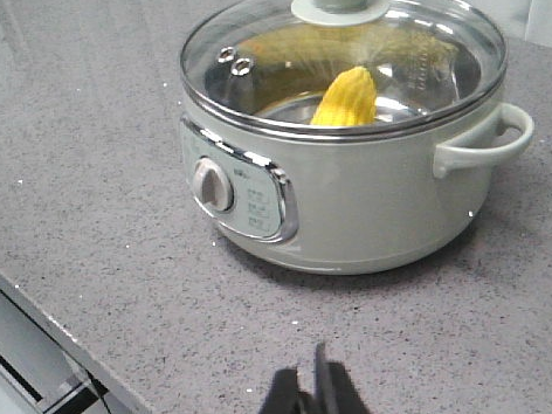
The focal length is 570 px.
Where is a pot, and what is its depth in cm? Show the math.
Pixel: (367, 195)
Edge pixels: (181, 132), (532, 126)
Apparent size = √((532 − 181)² + (132 − 126)²) = 351 px
True size ≈ 23.5 cm
Distance from the camera = focal length × true size / apparent size = 570 × 23.5 / 351 = 38.2 cm
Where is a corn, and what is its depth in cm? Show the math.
Pixel: (346, 105)
Edge pixels: (324, 96), (375, 96)
Apparent size = 375 − 324 = 51 px
True size ≈ 4.2 cm
Distance from the camera = focal length × true size / apparent size = 570 × 4.2 / 51 = 46.9 cm
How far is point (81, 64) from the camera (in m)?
0.739
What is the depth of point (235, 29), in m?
0.477
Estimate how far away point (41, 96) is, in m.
0.685
